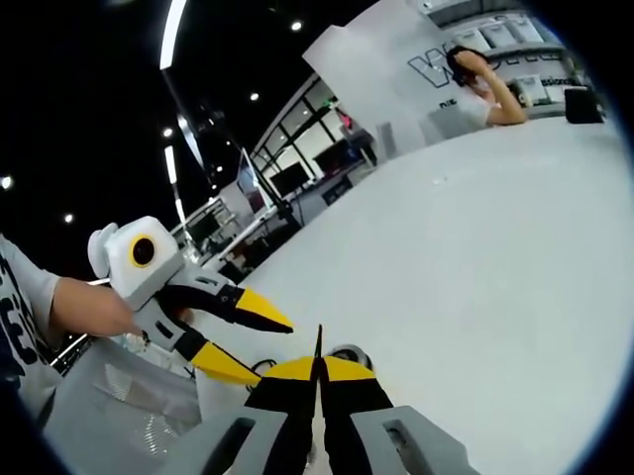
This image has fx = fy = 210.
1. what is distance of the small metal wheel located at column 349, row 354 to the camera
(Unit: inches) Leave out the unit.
5.6
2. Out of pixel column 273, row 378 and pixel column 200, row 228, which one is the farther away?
pixel column 200, row 228
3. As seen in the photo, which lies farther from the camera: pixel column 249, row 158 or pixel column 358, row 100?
pixel column 358, row 100
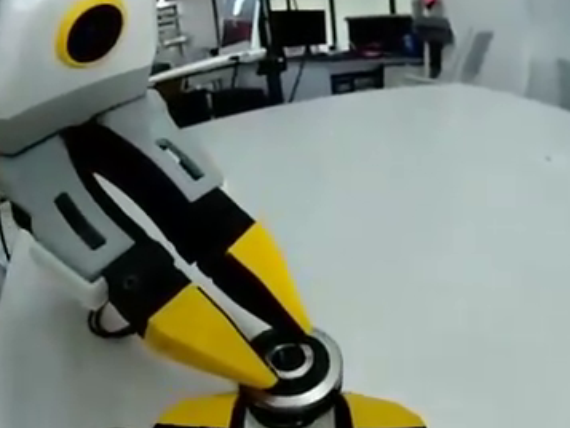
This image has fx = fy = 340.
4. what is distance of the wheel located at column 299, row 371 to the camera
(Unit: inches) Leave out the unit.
4.5
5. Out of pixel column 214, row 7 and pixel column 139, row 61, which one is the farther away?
pixel column 214, row 7
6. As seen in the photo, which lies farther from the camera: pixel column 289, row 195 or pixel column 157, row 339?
pixel column 289, row 195
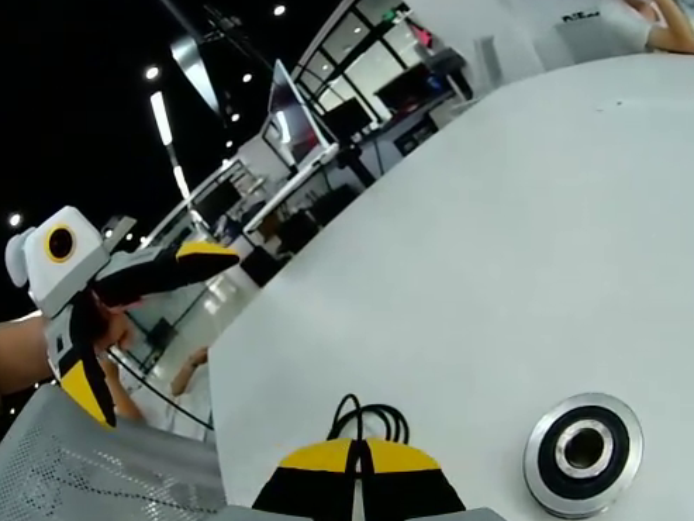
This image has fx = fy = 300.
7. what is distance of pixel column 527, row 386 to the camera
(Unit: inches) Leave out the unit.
4.0
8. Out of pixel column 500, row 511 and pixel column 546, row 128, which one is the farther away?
pixel column 546, row 128
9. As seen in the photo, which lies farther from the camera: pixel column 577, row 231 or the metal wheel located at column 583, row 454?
pixel column 577, row 231
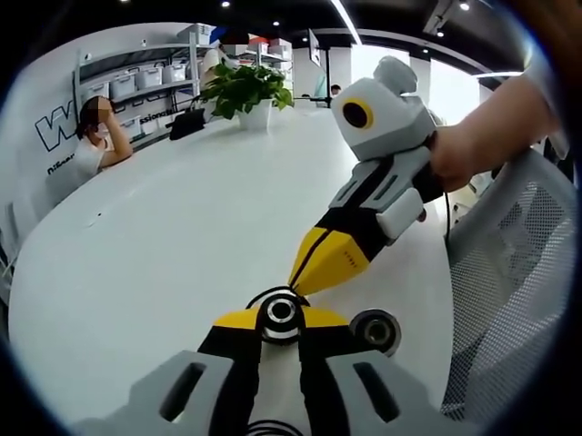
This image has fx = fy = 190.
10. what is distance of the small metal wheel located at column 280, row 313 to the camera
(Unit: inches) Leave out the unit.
4.9
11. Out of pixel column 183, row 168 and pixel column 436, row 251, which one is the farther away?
pixel column 183, row 168
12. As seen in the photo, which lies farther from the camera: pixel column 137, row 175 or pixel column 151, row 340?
pixel column 137, row 175
